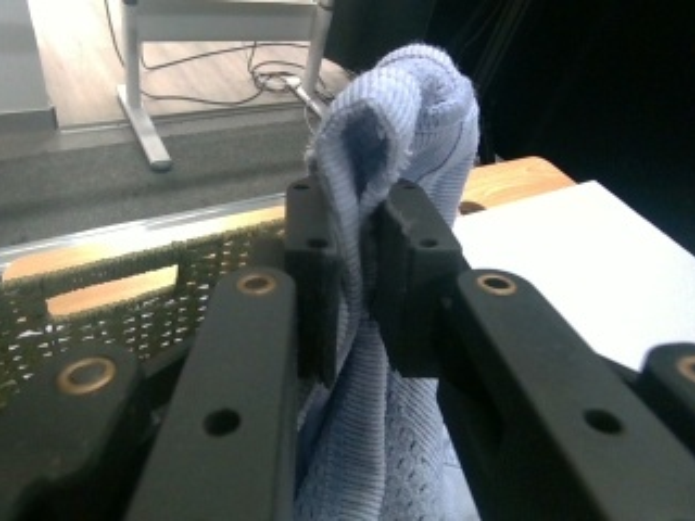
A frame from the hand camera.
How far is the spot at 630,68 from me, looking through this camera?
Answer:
The distance between the lens and the spot at 630,68 is 4 feet.
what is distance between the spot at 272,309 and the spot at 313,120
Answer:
As the crow flies, the spot at 272,309 to the spot at 313,120 is 7 feet.
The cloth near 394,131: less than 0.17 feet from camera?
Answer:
no
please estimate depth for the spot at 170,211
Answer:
The depth of the spot at 170,211 is 5 feet.
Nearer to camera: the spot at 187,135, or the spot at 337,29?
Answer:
From the camera's viewpoint, the closer of the spot at 187,135 and the spot at 337,29 is the spot at 187,135.
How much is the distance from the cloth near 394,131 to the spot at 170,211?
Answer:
The estimated distance from the spot at 170,211 to the cloth near 394,131 is 5 feet.
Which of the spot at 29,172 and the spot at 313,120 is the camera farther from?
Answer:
As for the spot at 29,172 and the spot at 313,120, the farther away is the spot at 313,120.
